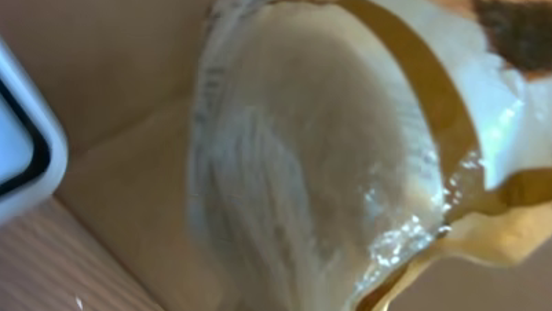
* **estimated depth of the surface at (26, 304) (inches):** 10
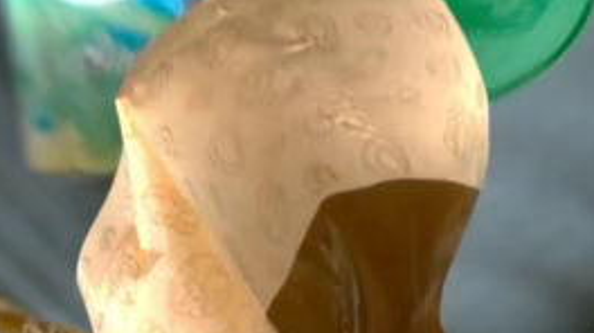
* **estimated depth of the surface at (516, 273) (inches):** 10
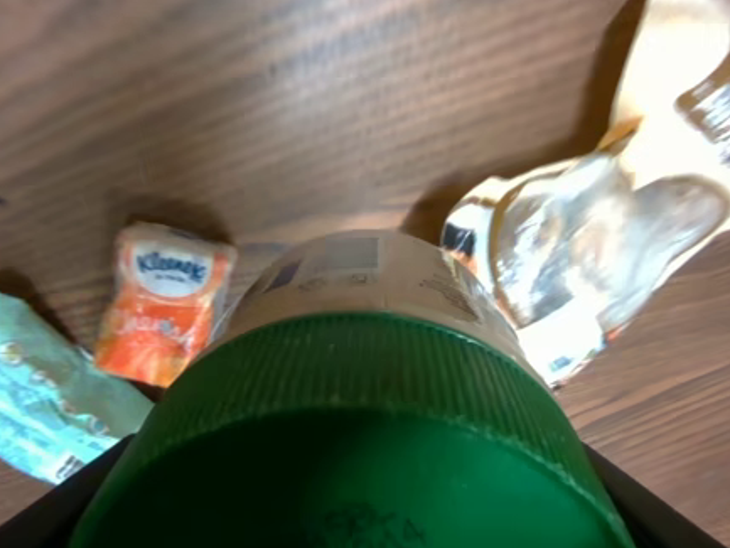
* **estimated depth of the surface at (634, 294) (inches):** 11
